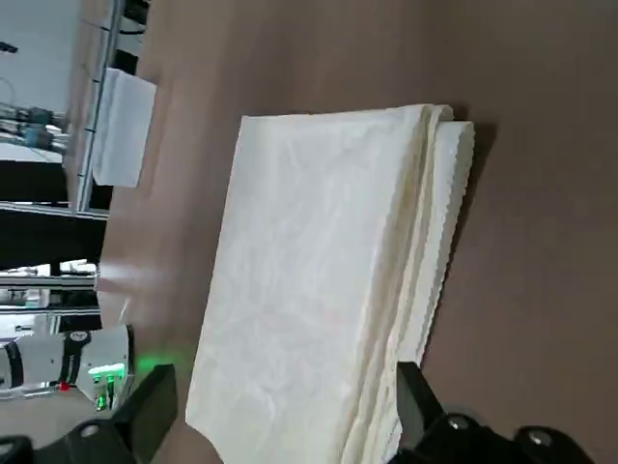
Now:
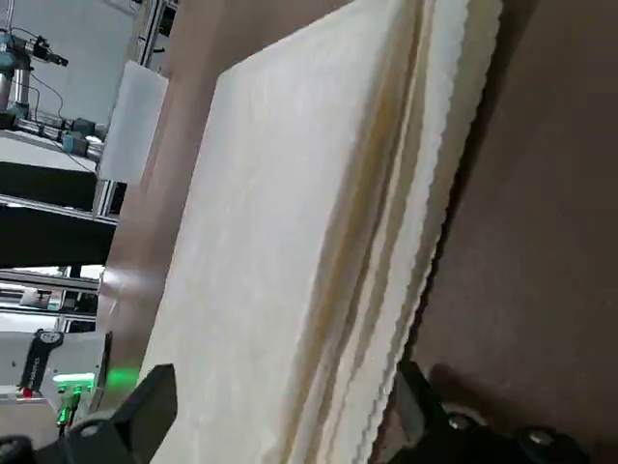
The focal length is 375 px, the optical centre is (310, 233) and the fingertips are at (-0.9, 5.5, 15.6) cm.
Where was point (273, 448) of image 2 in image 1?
[349, 394]
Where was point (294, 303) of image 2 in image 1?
[352, 306]
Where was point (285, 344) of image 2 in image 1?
[348, 333]
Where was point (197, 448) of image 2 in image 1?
[275, 405]
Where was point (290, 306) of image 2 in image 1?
[348, 309]
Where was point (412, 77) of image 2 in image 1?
[424, 174]
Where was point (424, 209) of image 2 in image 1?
[438, 246]
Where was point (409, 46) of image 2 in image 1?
[421, 154]
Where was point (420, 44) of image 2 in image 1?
[427, 154]
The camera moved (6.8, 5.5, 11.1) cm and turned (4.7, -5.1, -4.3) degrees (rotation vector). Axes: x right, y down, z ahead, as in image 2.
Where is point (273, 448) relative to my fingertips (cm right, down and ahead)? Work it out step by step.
Same point in image 1: (349, 394)
Lens distortion: small
Corrected for the turn = (349, 394) rotated by (-4.7, 5.1, 4.3) degrees = (371, 438)
Shift in x = 371 − 273 = 98 px
Pixels from centre = 371 − 310 = 61 px
Depth = (focal length × move right − pixels from centre × move ahead) / shift = (375 × 6.8 − 61 × 11.1) / 98 = (2550 − 677.1) / 98 = 1872.9 / 98 = 19.1 cm
Right of the camera = (x − centre x) × depth / focal length = (273 − 310) × 19.1 / 375 = -1.9 cm
Down from the camera = (y − centre y) × depth / focal length = (448 − 233) × 19.1 / 375 = 11.0 cm
From the fingertips = (right, down, depth) − fingertips = (-1.9, 11.0, 19.1) − (-0.9, 5.5, 15.6) = (-1.0, 5.5, 3.5) cm
Between the fingers? no
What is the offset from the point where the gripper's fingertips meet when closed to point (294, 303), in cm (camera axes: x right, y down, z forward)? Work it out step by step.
Same point in image 1: (352, 306)
Lens distortion: small
Corrected for the turn = (352, 306) rotated by (-4.7, 5.1, 4.3) degrees = (380, 344)
Shift in x = 380 − 294 = 86 px
Pixels from centre = 380 − 310 = 70 px
Depth = (focal length × move right − pixels from centre × move ahead) / shift = (375 × 6.8 − 70 × 11.1) / 86 = (2550 − 777) / 86 = 1773 / 86 = 20.6 cm
Right of the camera = (x − centre x) × depth / focal length = (294 − 310) × 20.6 / 375 = -0.9 cm
Down from the camera = (y − centre y) × depth / focal length = (303 − 233) × 20.6 / 375 = 3.8 cm
From the fingertips = (right, down, depth) − fingertips = (-0.9, 3.8, 20.6) − (-0.9, 5.5, 15.6) = (0.0, -1.7, 5.0) cm
Between the fingers? no
